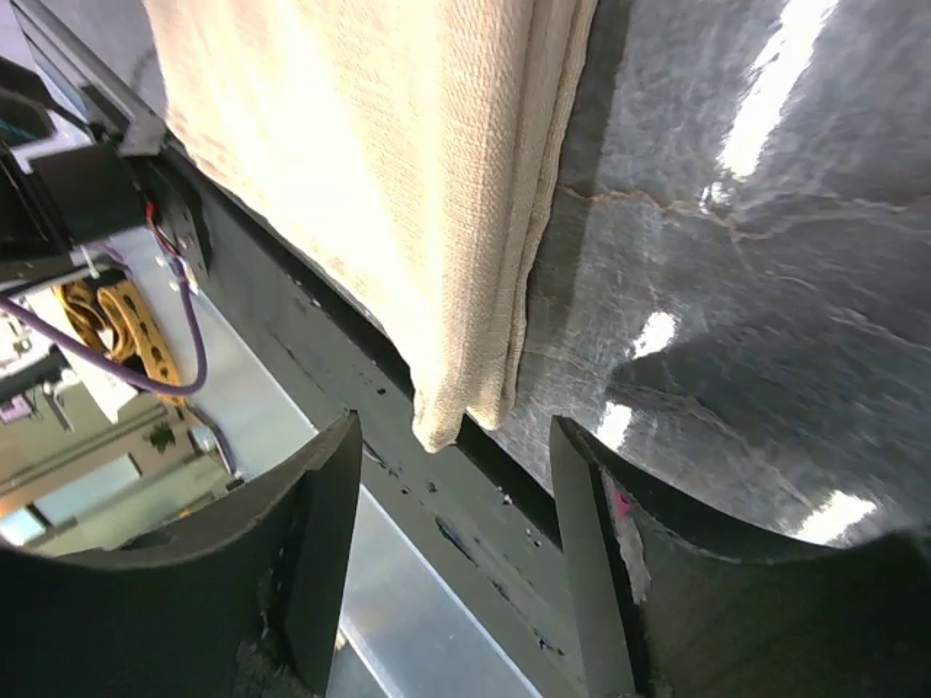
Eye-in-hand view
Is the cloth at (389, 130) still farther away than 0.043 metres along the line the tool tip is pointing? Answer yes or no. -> yes
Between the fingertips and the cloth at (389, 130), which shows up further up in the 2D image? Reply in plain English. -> In the 2D image, the cloth at (389, 130) appears further up.
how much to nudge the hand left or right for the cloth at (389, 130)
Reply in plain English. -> Seen from the wrist camera, the cloth at (389, 130) is offset from the fingertips by 0.018 metres to the left.
